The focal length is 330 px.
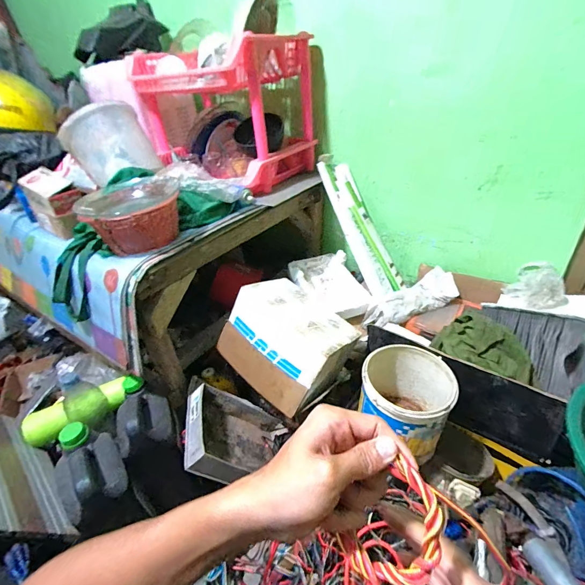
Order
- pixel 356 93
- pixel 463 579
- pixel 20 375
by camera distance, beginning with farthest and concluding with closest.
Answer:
1. pixel 20 375
2. pixel 356 93
3. pixel 463 579

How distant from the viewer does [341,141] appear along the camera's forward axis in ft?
3.23

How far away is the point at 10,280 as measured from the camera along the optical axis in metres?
1.02

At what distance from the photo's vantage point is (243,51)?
71.8 cm

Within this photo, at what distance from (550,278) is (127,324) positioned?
3.100 ft

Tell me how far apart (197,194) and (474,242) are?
2.498ft

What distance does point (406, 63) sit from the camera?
0.83m

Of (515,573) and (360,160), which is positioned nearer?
(515,573)

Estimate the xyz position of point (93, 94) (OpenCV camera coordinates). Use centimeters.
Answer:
(-60.9, -60.7, 100.7)

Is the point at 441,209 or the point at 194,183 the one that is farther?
the point at 441,209

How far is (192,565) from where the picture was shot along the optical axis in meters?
0.24

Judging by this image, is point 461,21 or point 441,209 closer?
point 461,21

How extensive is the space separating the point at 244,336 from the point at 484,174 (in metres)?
0.74

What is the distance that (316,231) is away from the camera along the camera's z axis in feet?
3.79

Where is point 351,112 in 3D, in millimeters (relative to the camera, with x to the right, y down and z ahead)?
(169, -513, 937)

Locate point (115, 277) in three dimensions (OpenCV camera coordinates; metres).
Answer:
(-0.350, -0.030, 0.650)

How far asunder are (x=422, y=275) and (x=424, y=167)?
31.6 centimetres

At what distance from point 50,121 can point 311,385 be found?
3.379 ft

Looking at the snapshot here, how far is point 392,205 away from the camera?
1.01m

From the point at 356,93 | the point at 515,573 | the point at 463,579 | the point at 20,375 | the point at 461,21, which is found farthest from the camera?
the point at 20,375

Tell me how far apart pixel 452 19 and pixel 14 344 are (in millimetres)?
1908

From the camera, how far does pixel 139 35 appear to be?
1.05 meters

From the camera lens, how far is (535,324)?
0.72 meters
